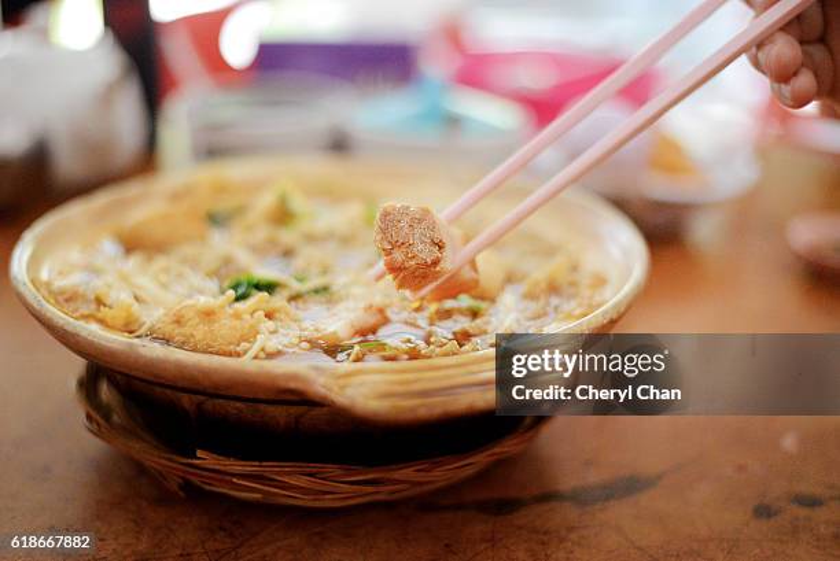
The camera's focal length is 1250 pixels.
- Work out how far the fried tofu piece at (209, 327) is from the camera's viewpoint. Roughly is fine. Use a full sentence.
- In this image, the depth of the fried tofu piece at (209, 327) is roughly 42 cm.
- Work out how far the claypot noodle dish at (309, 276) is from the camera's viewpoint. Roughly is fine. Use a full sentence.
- In this image, the depth of the claypot noodle dish at (309, 276) is roughly 50 cm.
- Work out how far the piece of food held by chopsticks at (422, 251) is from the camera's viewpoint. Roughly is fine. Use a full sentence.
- In this image, the depth of the piece of food held by chopsticks at (422, 251) is roughly 41 cm.
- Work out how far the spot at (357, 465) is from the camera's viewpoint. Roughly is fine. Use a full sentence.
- In this image, the depth of the spot at (357, 465) is roughly 41 cm.
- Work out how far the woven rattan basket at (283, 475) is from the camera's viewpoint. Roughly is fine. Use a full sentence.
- In this image, the depth of the woven rattan basket at (283, 475) is roughly 40 cm.
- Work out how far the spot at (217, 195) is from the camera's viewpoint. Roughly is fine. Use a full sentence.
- In this image, the depth of the spot at (217, 195) is roughly 57 cm.
